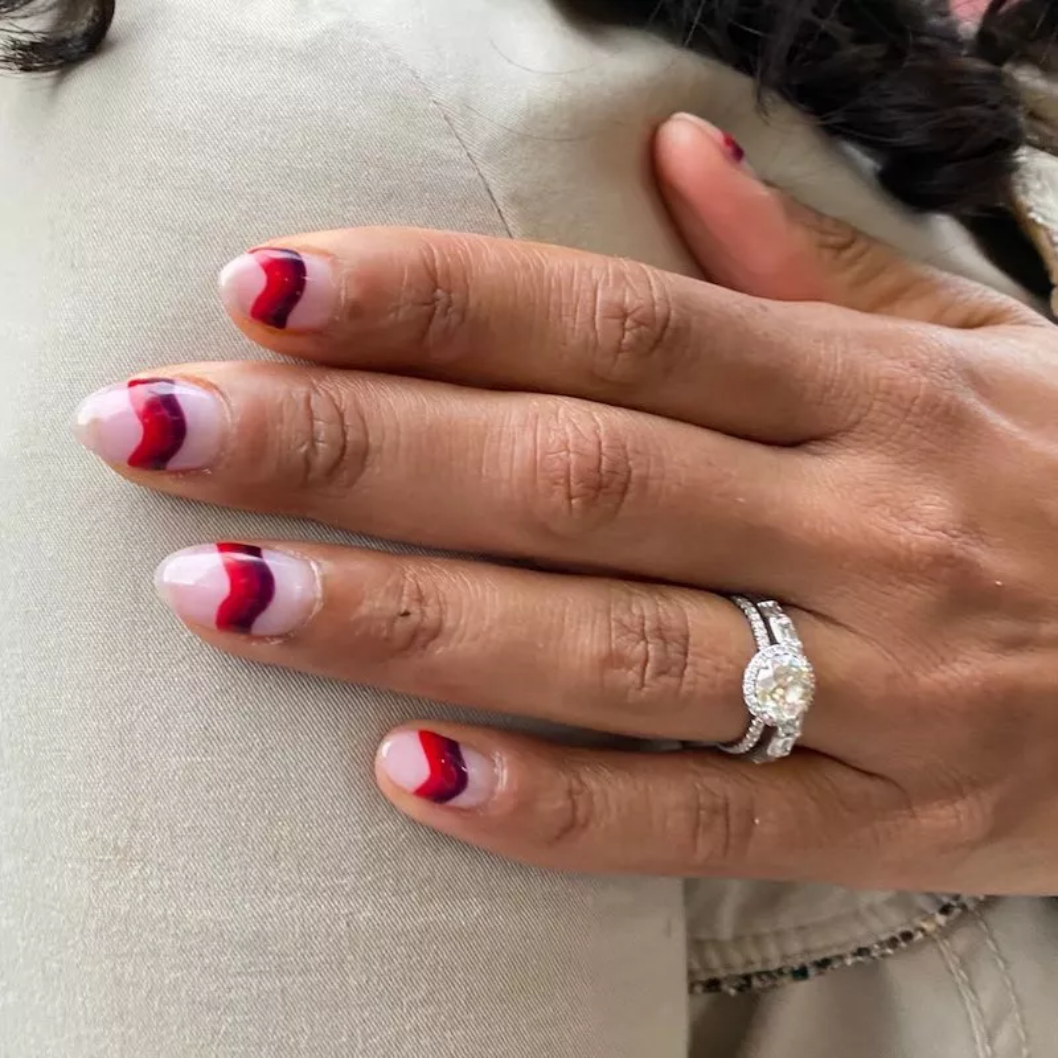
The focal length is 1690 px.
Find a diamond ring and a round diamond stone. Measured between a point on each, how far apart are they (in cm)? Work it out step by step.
Diamond ring: pixel (773, 684), depth ~ 19.5 cm
Round diamond stone: pixel (779, 685), depth ~ 19.5 cm
Offset in the image plane ~ 0.1 cm
Depth offset = 19.5 - 19.5 = 0.0 cm
Distance = sqrt(offset in the image plane**2 + depth offset**2) = sqrt(0.1**2 + 0.0**2) = 0.1 cm
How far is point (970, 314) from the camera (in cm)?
23.4
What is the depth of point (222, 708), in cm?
18.0
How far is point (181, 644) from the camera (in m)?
0.180
